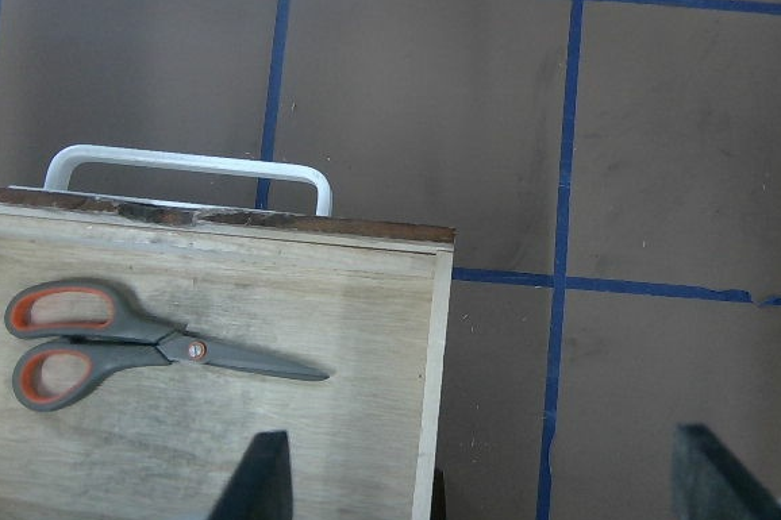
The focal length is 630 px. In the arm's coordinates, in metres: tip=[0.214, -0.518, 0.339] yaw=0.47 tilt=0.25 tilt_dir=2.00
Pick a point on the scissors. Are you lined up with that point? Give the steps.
Scissors: at (127, 339)
Spot straight below the gripper: (446, 350)
Error right in the image ~ -0.195 m
Error up in the image ~ 0.018 m
Image right, in the arm's axes = (cos(yaw), sin(yaw)) = (cos(0.47), sin(0.47)) = (0.892, 0.453)
Image up, in the arm's axes = (-sin(yaw), cos(yaw)) = (-0.453, 0.892)
Move = error right * image right + error up * image up = -0.195 * (0.892, 0.453) + 0.018 * (-0.453, 0.892) = (-0.182, -0.072) m
Target = tip + move = (0.214, -0.518) + (-0.182, -0.072) = (0.032, -0.590) m
Distance to move = sqrt((-0.182)**2 + (-0.072)**2) = 0.196 m
Lined up (within 0.02 m)? 0.196 >= 0.02, so no
